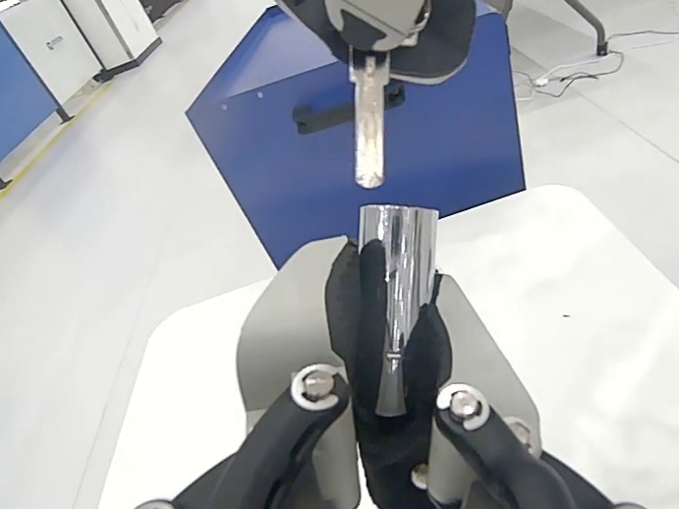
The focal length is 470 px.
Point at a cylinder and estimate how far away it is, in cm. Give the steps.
Location: (404, 231)
Edges: (386, 416), (399, 206)
Size in the image = sqrt((399 - 386)^2 + (416 - 206)^2) = 210 px
Actual size: about 5.1 cm
Depth = focal length * actual size / size in the image = 470 * 5.1 / 210 = 11.4 cm
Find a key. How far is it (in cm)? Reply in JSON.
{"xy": [368, 69], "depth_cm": 11.7}
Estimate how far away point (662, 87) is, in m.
1.95
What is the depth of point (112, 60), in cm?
521.5
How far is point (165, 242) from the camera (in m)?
2.12
